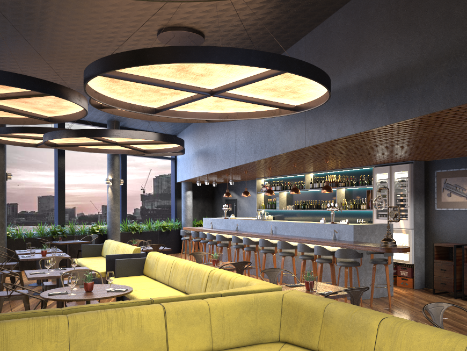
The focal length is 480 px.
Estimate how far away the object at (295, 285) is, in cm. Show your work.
Opposite edges: (285, 286), (304, 284)
Real size ≈ 23.8 cm
Apparent size = √((304 - 285)² + (286 - 284)²) = 19 px
Depth = focal length × real size / apparent size = 480 × 23.8 / 19 = 601.3 cm
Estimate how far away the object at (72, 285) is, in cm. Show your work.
Opposite edges: (73, 275), (71, 294)
Real size ≈ 22.0 cm
Apparent size = √((73 - 71)² + (294 - 275)²) = 19 px
Depth = focal length × real size / apparent size = 480 × 22.0 / 19 = 555.8 cm
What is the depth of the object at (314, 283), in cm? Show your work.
Opposite edges: (313, 275), (314, 292)
Real size ≈ 19.2 cm
Apparent size = √((314 - 313)² + (292 - 275)²) = 17 px
Depth = focal length × real size / apparent size = 480 × 19.2 / 17 = 542.1 cm
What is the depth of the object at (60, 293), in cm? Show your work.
Opposite edges: (47, 294), (70, 292)
Real size ≈ 26.2 cm
Apparent size = √((70 - 47)² + (294 - 292)²) = 23 px
Depth = focal length × real size / apparent size = 480 × 26.2 / 23 = 546.8 cm
